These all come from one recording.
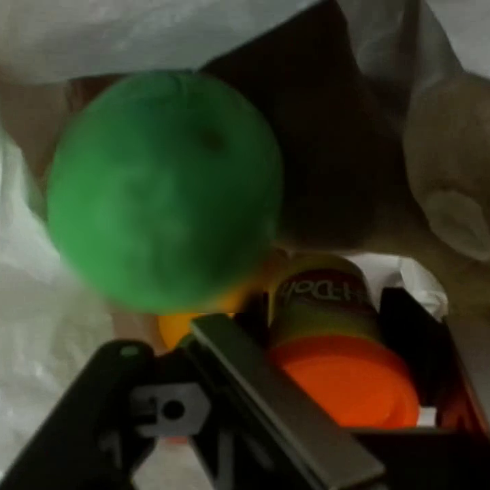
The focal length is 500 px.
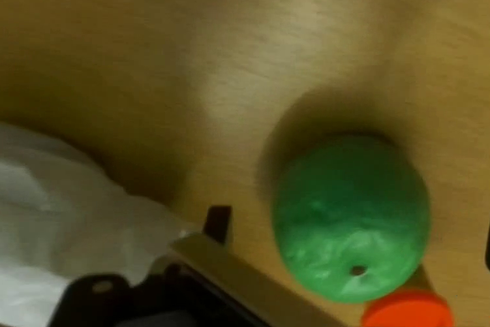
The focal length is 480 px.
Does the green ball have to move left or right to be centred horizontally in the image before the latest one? right
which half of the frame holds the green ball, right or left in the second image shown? right
